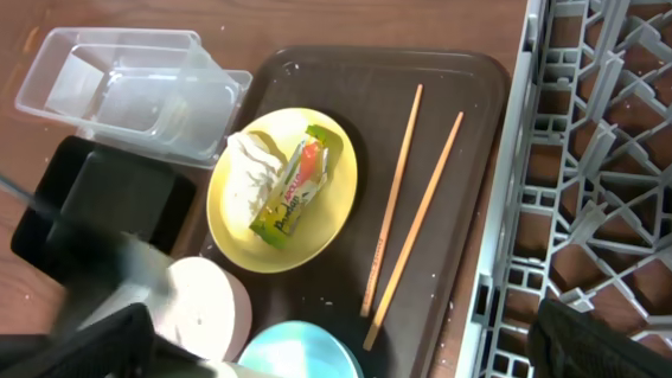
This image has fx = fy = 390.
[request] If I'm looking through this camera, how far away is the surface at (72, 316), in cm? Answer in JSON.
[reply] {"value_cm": 18.9}
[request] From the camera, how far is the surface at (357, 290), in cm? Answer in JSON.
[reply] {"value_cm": 35.8}
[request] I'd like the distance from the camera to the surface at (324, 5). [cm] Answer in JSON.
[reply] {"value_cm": 49.6}
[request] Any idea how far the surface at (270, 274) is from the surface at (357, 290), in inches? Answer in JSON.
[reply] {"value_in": 3.9}
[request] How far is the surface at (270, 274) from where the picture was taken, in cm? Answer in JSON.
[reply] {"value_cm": 40.1}
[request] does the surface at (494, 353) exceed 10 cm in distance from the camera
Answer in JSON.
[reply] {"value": true}
